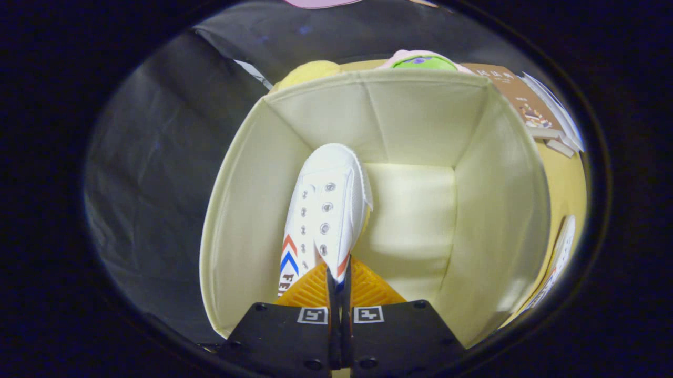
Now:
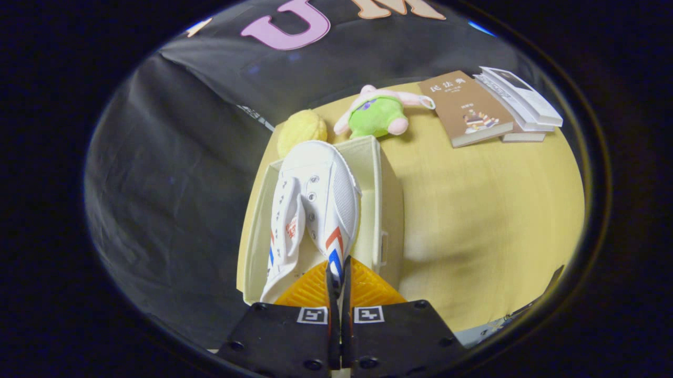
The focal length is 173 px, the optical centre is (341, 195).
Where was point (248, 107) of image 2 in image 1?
[249, 63]
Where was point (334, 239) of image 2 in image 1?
moved
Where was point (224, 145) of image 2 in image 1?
[212, 100]
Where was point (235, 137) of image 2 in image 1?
[226, 92]
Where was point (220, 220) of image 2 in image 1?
[192, 190]
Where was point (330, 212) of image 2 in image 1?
moved
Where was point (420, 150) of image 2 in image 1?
hidden
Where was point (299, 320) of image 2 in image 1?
on the gripper
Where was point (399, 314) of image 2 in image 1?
on the gripper
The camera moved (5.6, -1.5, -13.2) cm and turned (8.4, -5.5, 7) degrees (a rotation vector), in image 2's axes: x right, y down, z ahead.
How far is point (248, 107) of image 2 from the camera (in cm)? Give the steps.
In image 1: (249, 63)
Lens distortion: too large to triangulate
Estimated depth ≈ 67.4 cm
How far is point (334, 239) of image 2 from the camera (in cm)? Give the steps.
In image 1: it moved, so can't triangulate
Estimated depth ≈ 12.5 cm
